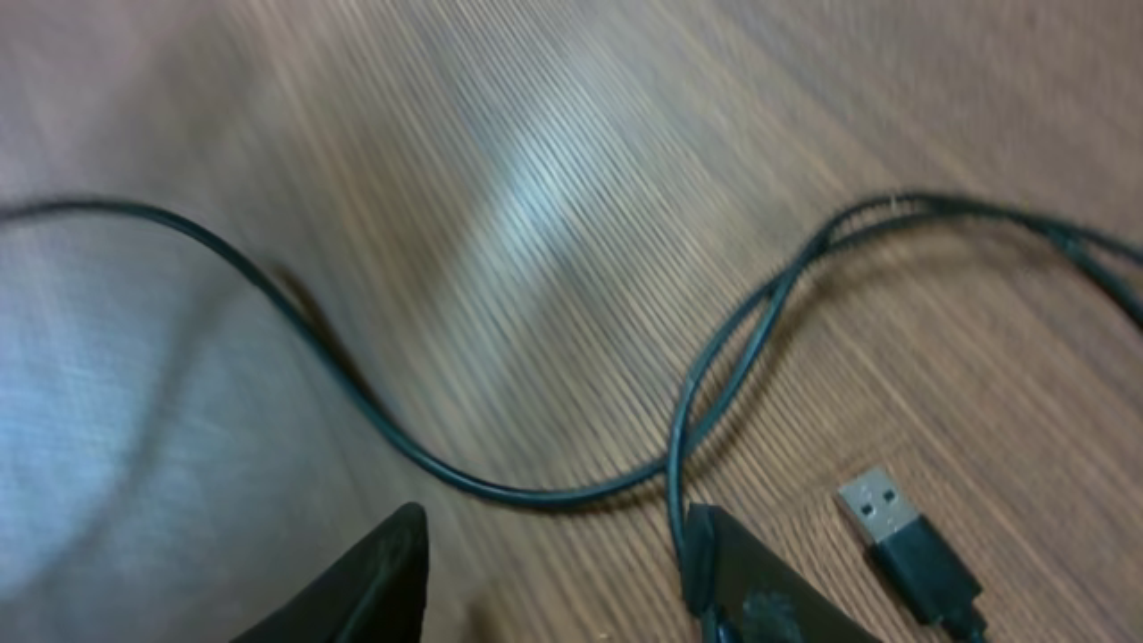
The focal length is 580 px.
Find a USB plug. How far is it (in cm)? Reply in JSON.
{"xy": [922, 568], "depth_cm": 11.9}
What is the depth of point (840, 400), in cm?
13.7
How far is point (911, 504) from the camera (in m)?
0.128
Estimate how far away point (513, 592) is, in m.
0.121
